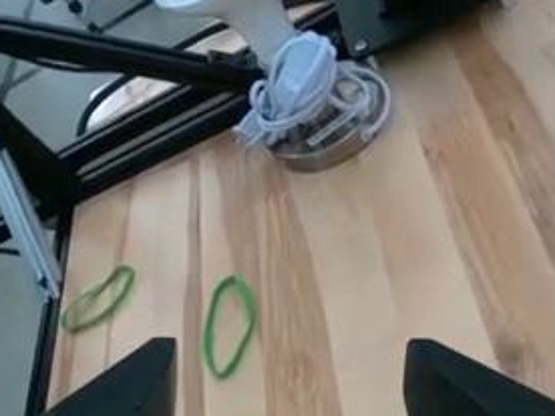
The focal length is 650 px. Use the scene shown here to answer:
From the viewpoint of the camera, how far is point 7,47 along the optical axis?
1.652ft

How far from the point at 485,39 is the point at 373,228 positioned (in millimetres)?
170

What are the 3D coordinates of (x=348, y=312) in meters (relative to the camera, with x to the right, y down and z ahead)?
(0.043, 0.065, 0.403)

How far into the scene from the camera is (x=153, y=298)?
0.495 m

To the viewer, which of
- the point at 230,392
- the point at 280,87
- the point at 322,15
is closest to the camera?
the point at 230,392

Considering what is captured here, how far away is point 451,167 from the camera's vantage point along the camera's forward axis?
434mm

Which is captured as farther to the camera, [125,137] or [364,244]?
[125,137]

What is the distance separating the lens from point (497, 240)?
38.5cm

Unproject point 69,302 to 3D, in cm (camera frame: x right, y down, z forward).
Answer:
(-17.9, 8.1, 54.3)

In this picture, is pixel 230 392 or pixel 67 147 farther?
pixel 67 147

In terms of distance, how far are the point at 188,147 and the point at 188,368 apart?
228 millimetres

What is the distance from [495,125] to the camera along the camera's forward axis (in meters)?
0.438

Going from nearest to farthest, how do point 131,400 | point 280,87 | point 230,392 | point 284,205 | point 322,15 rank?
point 131,400
point 230,392
point 280,87
point 284,205
point 322,15

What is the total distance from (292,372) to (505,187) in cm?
17.0

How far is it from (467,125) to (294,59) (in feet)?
0.406

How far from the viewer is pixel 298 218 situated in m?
0.472

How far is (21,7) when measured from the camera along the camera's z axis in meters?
3.271

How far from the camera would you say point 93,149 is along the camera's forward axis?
641mm

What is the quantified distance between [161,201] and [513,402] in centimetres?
50.3

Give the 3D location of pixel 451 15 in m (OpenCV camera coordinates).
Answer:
(0.126, -0.140, 0.496)

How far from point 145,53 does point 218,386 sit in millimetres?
274

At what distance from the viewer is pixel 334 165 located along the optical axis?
487 millimetres
